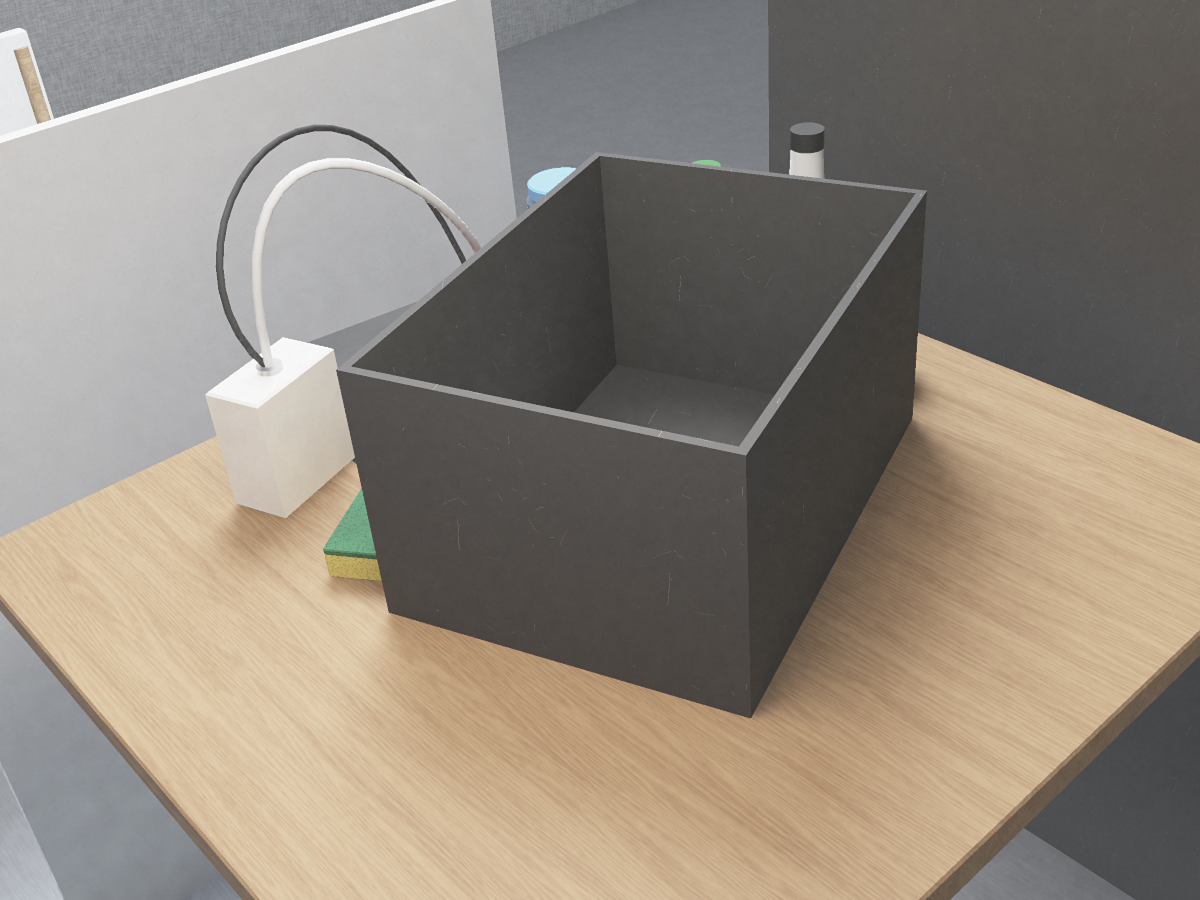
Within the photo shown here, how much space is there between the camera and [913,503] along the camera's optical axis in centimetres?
111.5

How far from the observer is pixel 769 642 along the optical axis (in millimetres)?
934

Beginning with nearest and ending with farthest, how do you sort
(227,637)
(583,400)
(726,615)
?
1. (726,615)
2. (227,637)
3. (583,400)

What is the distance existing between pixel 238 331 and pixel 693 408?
41.3cm

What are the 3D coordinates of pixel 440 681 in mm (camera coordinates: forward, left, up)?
(984, 116, -168)

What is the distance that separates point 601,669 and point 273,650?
25.4 cm

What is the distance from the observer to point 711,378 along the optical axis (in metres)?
1.29

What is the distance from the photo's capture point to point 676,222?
1.21 m

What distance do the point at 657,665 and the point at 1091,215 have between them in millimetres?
744

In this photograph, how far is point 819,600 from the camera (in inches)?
40.37

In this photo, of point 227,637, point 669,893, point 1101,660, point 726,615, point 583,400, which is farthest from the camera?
point 583,400

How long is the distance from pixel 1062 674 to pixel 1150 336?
576mm

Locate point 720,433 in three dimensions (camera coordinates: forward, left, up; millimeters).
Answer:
(1217, -108, 15)

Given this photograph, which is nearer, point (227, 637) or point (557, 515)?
point (557, 515)

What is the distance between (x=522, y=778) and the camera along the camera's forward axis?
2.957ft

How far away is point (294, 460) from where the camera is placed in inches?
45.50

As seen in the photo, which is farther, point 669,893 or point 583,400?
point 583,400

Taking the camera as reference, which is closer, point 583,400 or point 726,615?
point 726,615

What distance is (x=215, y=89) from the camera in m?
1.46

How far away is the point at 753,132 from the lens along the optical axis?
406.1cm

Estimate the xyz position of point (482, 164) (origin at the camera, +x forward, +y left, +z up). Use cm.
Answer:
(174.4, 15.1, 36.8)

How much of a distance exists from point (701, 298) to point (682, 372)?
0.09m

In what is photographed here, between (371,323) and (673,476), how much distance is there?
688 millimetres
